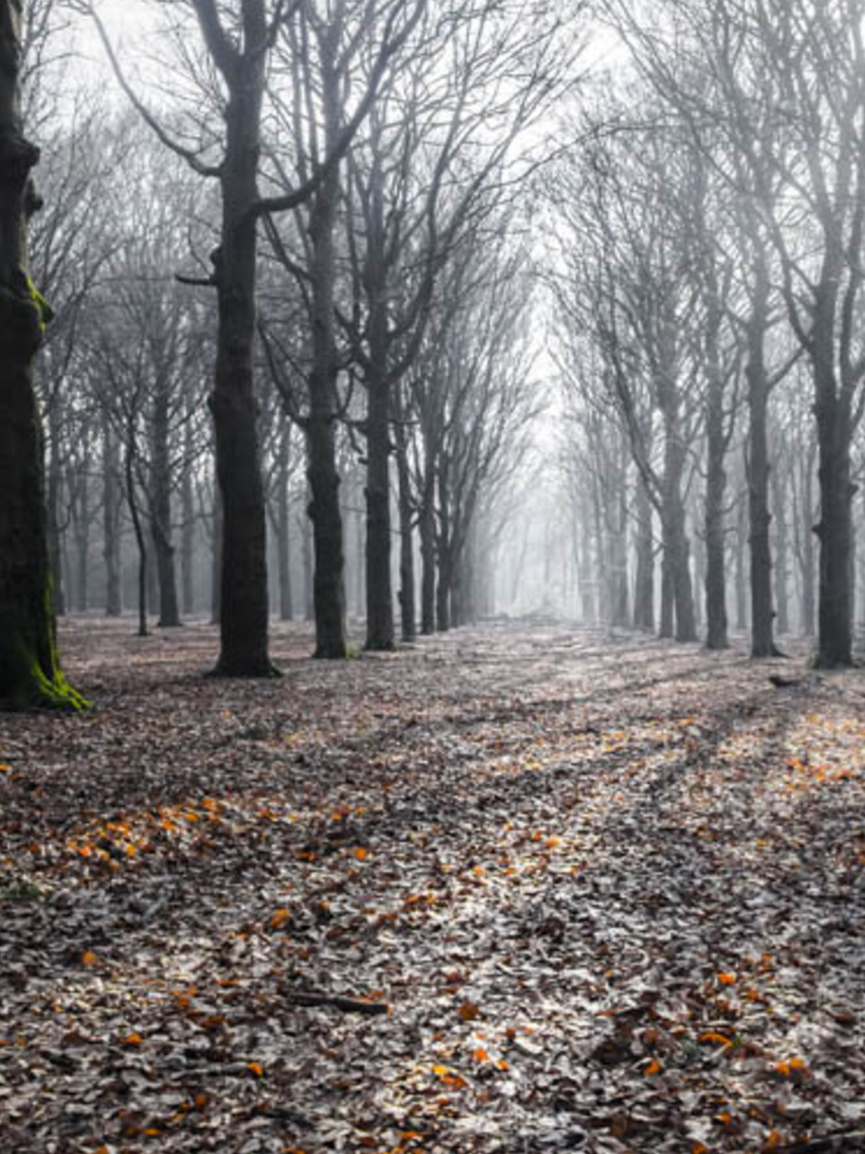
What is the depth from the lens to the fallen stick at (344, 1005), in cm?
394.5
